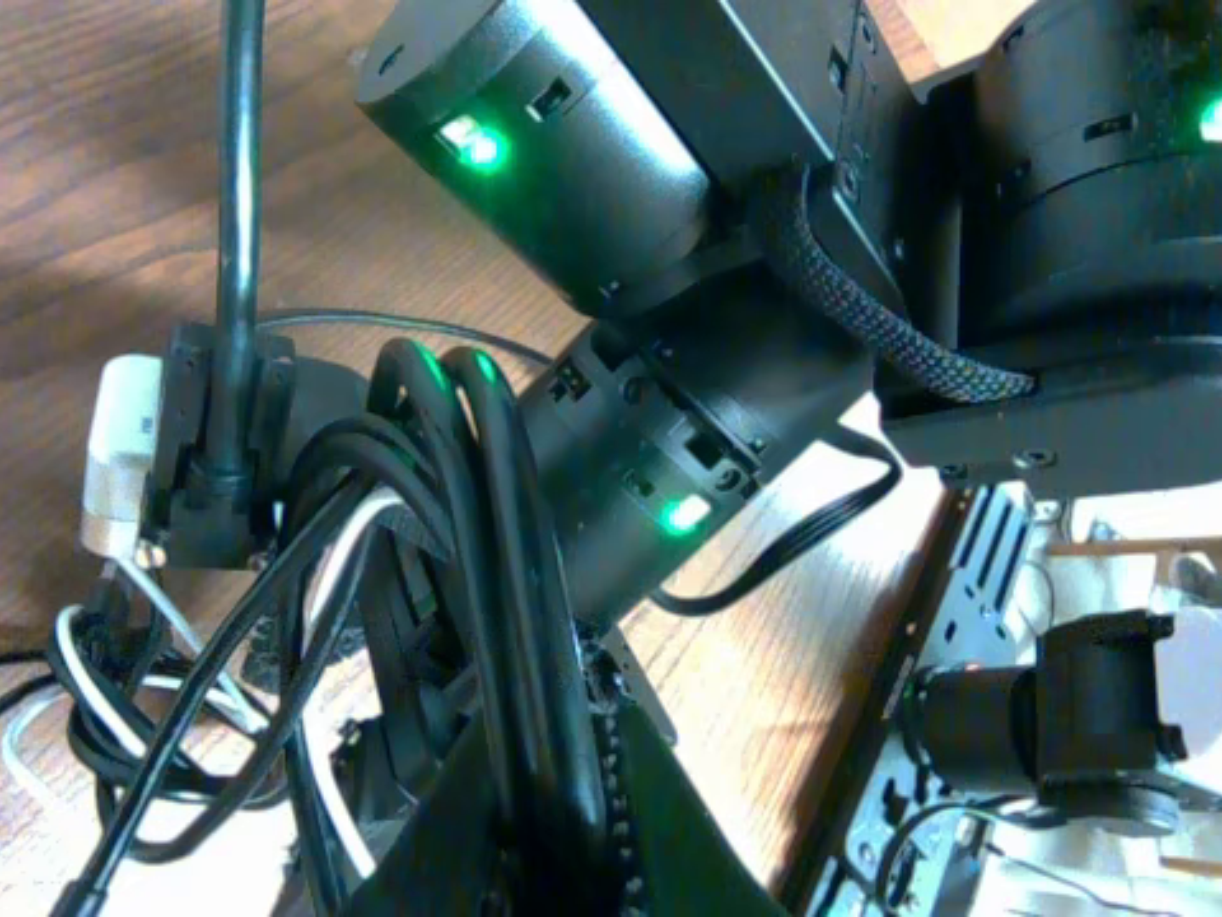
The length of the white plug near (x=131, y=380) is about 4 cm.
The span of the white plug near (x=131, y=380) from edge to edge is 1 cm.
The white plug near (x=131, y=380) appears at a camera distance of 16 cm.
